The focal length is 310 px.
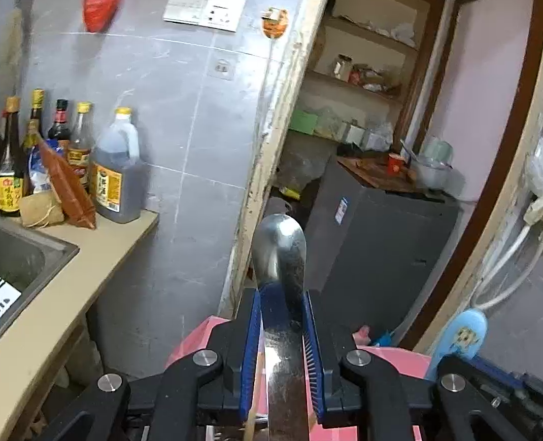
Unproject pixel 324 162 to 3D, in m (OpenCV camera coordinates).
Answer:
(0.332, -0.365, 1.926)

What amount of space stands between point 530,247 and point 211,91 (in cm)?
96.7

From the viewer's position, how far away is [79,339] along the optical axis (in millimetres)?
735

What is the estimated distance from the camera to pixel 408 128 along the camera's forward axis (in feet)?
5.83

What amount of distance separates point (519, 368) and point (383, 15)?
204.6cm

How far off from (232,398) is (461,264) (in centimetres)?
102.5

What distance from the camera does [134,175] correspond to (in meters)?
0.64

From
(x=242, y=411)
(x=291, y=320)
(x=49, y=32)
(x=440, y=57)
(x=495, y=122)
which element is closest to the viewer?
(x=242, y=411)

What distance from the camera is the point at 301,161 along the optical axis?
192.7 cm

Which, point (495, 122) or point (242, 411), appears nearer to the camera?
point (242, 411)

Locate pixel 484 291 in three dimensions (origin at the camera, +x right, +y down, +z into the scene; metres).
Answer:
(0.676, 0.228, 0.811)

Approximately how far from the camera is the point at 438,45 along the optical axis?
1.52 meters

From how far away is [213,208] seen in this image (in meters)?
0.74

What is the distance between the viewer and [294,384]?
3.94 inches

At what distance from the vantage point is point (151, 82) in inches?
24.53

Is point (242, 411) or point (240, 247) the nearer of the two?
point (242, 411)

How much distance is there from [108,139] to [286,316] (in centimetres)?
65.0

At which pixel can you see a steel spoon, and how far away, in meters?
(280, 251), 0.121 meters
